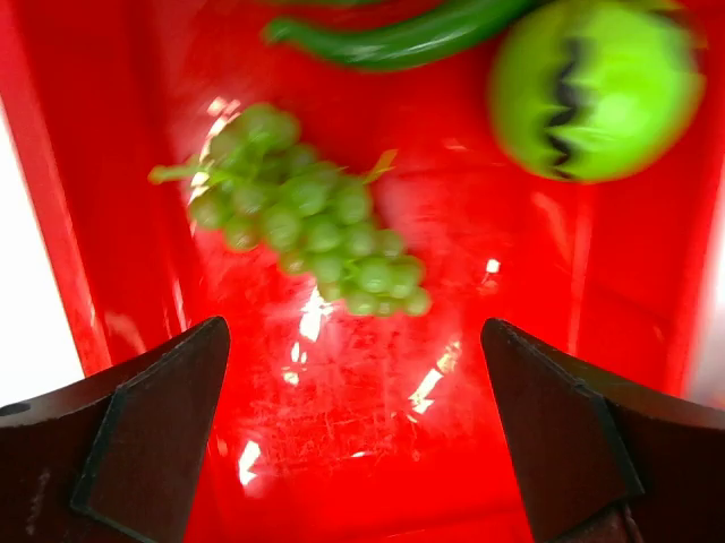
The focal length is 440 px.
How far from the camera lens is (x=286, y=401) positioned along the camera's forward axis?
28.5cm

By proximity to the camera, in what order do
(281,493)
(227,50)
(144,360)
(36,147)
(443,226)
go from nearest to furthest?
(144,360) → (36,147) → (227,50) → (443,226) → (281,493)

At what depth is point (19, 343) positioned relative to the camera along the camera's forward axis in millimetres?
250

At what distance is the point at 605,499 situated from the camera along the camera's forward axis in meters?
0.08

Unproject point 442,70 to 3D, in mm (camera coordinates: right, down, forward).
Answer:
(42, -109, 234)

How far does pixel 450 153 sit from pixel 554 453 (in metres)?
0.19

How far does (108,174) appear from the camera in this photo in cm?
19.0

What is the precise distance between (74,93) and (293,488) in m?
0.27

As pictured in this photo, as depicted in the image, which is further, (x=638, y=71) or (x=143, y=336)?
(x=143, y=336)

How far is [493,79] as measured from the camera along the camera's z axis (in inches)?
8.14

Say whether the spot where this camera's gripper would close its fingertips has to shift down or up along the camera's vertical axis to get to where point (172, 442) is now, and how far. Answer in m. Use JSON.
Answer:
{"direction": "down", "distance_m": 0.021}

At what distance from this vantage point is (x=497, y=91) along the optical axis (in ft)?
0.66

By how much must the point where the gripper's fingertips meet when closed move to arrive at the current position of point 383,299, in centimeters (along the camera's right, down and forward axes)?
(1.2, -0.6, 9.5)

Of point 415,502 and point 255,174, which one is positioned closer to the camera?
point 255,174

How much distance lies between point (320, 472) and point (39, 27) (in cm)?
28.4

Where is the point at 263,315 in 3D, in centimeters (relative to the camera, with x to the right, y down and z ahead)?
(-6.0, 2.4, 26.5)

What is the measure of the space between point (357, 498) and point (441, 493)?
6.4 cm

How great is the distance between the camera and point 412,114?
24.0cm

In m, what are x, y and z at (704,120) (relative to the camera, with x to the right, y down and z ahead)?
(0.151, -0.069, 0.194)

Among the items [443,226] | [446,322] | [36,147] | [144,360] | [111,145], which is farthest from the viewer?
[446,322]

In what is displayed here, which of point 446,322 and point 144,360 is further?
point 446,322

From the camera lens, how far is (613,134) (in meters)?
0.18

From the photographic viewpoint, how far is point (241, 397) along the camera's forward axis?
0.918ft

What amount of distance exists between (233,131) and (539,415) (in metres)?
0.17

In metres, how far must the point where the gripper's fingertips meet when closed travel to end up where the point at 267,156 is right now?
0.11

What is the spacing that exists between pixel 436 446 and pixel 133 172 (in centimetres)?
25.9

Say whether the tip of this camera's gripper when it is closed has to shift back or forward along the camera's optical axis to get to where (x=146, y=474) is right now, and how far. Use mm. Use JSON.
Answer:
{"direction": "back", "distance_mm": 56}
